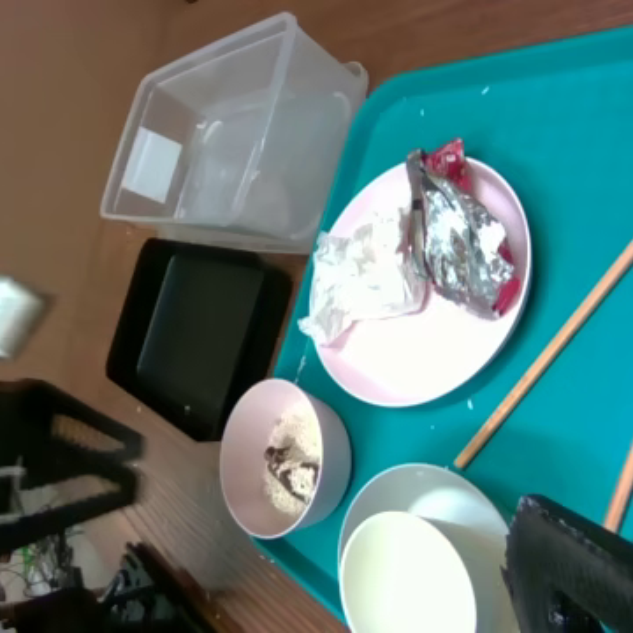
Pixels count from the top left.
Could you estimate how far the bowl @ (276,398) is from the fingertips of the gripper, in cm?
38.7 cm.

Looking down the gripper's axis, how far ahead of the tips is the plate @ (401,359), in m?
0.292 m.

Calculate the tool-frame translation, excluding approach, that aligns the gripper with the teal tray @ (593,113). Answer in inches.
Right 8.7 in, then up 1.5 in.

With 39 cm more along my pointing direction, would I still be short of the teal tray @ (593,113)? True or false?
False.

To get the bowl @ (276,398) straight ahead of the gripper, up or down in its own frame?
Down.

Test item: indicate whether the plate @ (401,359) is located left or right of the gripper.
Right.

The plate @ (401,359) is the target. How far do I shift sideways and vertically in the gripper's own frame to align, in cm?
Right 11.9 cm, then down 13.0 cm.

